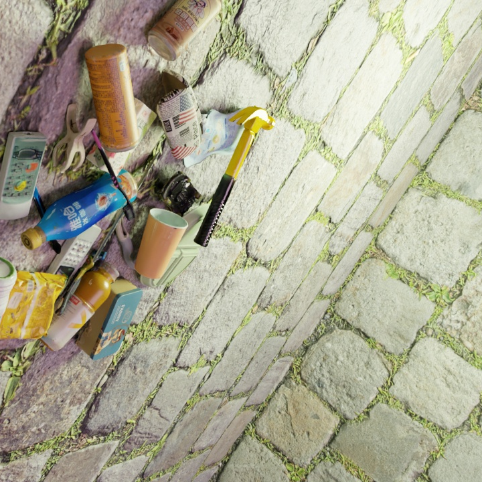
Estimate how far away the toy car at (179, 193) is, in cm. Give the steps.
Opposite edges: (190, 182), (166, 207)
True span ≈ 7.0 cm
Apparent span = √((190 − 166)² + (207 − 182)²) = 35 px
Focal length ≈ 610 px
Distance from the camera = focal length × true span / apparent span = 610 × 7.0 / 35 = 122.0 cm
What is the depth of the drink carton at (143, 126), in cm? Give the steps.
Opposite edges: (150, 108), (99, 168)
True span ≈ 12.6 cm
Apparent span = √((150 − 99)² + (168 − 108)²) = 79 px
Distance from the camera = focal length × true span / apparent span = 610 × 12.6 / 79 = 97.3 cm
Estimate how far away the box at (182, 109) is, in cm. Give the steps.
Opposite edges: (163, 70), (192, 151)
True span ≈ 14.5 cm
Apparent span = √((192 − 163)² + (151 − 70)²) = 86 px
Distance from the camera = focal length × true span / apparent span = 610 × 14.5 / 86 = 102.8 cm
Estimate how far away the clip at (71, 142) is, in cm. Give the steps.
Opposite edges: (75, 103), (54, 166)
True span ≈ 9.8 cm
Apparent span = √((75 − 54)² + (166 − 103)²) = 66 px
Distance from the camera = focal length × true span / apparent span = 610 × 9.8 / 66 = 90.6 cm
